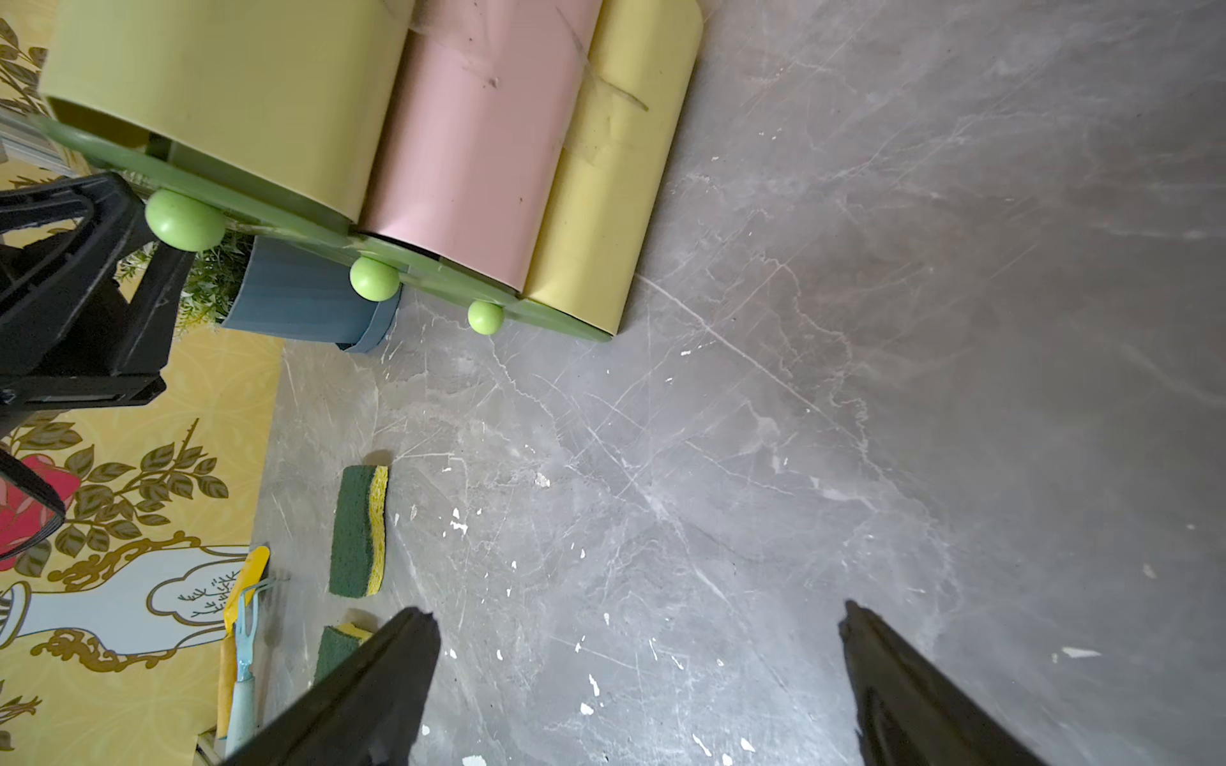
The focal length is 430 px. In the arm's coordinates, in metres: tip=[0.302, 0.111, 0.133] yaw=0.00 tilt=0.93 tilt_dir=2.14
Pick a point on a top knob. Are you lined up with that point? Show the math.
Top knob: pixel (184, 219)
Where the gripper would land, going straight down: (796, 574)
Gap right in the image ≈ -0.141 m
Gap up in the image ≈ 0.115 m
Image right, in the arm's axes = (cos(yaw), sin(yaw)) = (cos(0.00), sin(0.00)) = (1.000, 0.000)
Image up, in the arm's axes = (-sin(yaw), cos(yaw)) = (0.000, 1.000)
Move = gap right * image right + gap up * image up = -0.141 * (1.000, 0.000) + 0.115 * (0.000, 1.000) = (-0.141, 0.115) m
New position = tip + move = (0.302, 0.111) + (-0.141, 0.115) = (0.161, 0.226) m
Length of the move = sqrt((-0.141)^2 + 0.115^2) = 0.182 m
Lined up (within 0.02 m)? 0.182 >= 0.02, so no
